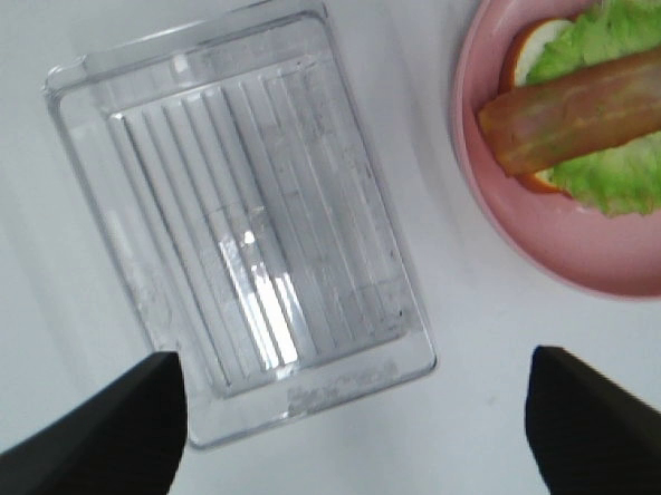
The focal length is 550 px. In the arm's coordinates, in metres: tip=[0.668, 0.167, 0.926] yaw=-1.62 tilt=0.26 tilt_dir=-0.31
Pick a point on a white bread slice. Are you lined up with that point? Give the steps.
White bread slice: pixel (532, 39)
Spot straight below the gripper: (324, 260)
Gap right in the picture: about 0.107 m
Gap up in the picture: about 0.121 m
Picture right, in the arm's axes = (cos(yaw), sin(yaw)) = (cos(-1.62), sin(-1.62)) = (-0.049, -0.999)
Picture up, in the arm's axes = (-sin(yaw), cos(yaw)) = (0.999, -0.049)
Move = gap right * picture right + gap up * picture up = 0.107 * (-0.049, -0.999) + 0.121 * (0.999, -0.049) = (0.116, -0.113) m
New position = tip + move = (0.668, 0.167) + (0.116, -0.113) = (0.784, 0.054) m
Distance to move = sqrt(0.116^2 + (-0.113)^2) = 0.162 m
Lined up (within 0.02 m)? 0.162 >= 0.02, so no
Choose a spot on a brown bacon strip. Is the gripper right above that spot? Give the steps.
Brown bacon strip: pixel (611, 103)
Spot straight below the gripper: (324, 260)
Gap right in the picture: about 0.144 m
Gap up in the picture: about 0.087 m
Picture right, in the arm's axes = (cos(yaw), sin(yaw)) = (cos(-1.62), sin(-1.62)) = (-0.049, -0.999)
Picture up, in the arm's axes = (-sin(yaw), cos(yaw)) = (0.999, -0.049)
Move = gap right * picture right + gap up * picture up = 0.144 * (-0.049, -0.999) + 0.087 * (0.999, -0.049) = (0.080, -0.148) m
New position = tip + move = (0.668, 0.167) + (0.080, -0.148) = (0.748, 0.019) m
Distance to move = sqrt(0.080^2 + (-0.148)^2) = 0.168 m
Lined up (within 0.02 m)? 0.168 >= 0.02, so no
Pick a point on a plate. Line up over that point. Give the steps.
Plate: pixel (633, 255)
Spot straight below the gripper: (324, 260)
Gap right in the picture: about 0.179 m
Gap up in the picture: about 0.005 m
Picture right, in the arm's axes = (cos(yaw), sin(yaw)) = (cos(-1.62), sin(-1.62)) = (-0.049, -0.999)
Picture up, in the arm's axes = (-sin(yaw), cos(yaw)) = (0.999, -0.049)
Move = gap right * picture right + gap up * picture up = 0.179 * (-0.049, -0.999) + 0.005 * (0.999, -0.049) = (-0.004, -0.179) m
New position = tip + move = (0.668, 0.167) + (-0.004, -0.179) = (0.664, -0.012) m
Distance to move = sqrt((-0.004)^2 + (-0.179)^2) = 0.179 m
Already lined up (within 0.02 m)? 0.179 >= 0.02, so no
